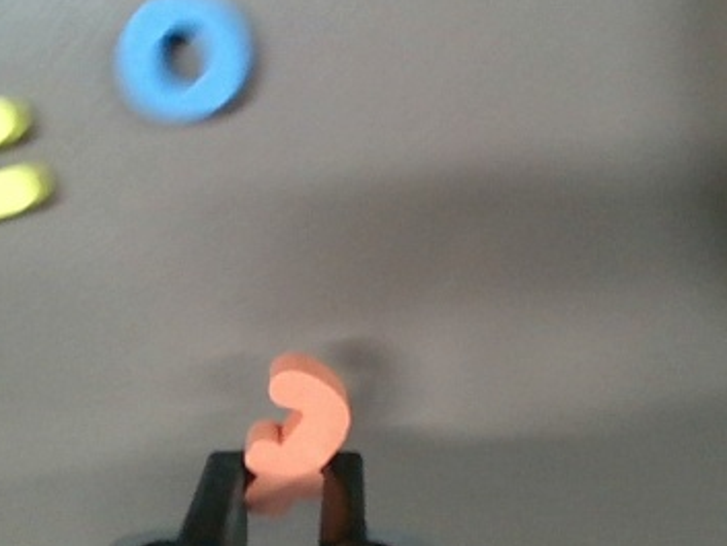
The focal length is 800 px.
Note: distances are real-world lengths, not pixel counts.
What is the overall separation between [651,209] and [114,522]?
140 mm

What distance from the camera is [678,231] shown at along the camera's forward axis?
168 mm

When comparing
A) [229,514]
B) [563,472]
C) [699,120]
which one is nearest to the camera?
[229,514]

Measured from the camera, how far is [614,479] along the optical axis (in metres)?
0.182

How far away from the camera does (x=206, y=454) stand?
183 millimetres

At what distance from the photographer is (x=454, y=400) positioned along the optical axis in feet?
0.587

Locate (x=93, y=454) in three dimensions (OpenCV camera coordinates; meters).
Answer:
(-0.062, 0.041, 0.184)

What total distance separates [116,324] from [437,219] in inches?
2.93

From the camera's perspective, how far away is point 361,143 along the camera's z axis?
166mm

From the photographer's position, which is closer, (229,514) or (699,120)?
(229,514)

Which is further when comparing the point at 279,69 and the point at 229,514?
the point at 279,69

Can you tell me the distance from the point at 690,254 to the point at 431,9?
0.075 meters

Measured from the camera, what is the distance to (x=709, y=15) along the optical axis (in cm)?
15.7

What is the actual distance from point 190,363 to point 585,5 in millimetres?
113

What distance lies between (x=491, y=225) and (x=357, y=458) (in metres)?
0.055

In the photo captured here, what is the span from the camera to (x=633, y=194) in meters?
0.166

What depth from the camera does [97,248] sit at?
0.172 meters

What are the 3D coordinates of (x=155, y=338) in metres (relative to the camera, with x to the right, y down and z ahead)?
(-0.046, 0.014, 0.177)

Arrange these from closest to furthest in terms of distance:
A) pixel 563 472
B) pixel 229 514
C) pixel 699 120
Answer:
1. pixel 229 514
2. pixel 699 120
3. pixel 563 472

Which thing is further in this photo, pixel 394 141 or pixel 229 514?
pixel 394 141

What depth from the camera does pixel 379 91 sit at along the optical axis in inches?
6.41

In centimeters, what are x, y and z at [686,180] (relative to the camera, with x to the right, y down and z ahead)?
(6.7, -1.9, 16.5)

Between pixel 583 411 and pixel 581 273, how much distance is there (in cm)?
3.1
